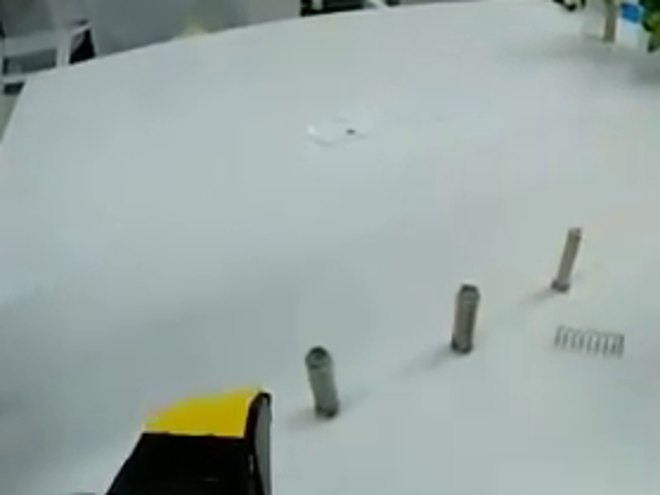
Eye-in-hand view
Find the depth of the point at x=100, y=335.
Roughly 0.376 metres.

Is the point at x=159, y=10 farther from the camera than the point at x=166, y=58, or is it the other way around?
the point at x=159, y=10

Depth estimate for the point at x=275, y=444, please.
About 0.298 metres.

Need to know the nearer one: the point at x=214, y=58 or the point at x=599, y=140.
Should be the point at x=599, y=140.

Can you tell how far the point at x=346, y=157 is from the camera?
It's roughly 0.566 metres from the lens.

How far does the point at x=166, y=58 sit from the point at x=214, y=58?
Looks like 0.114 metres.

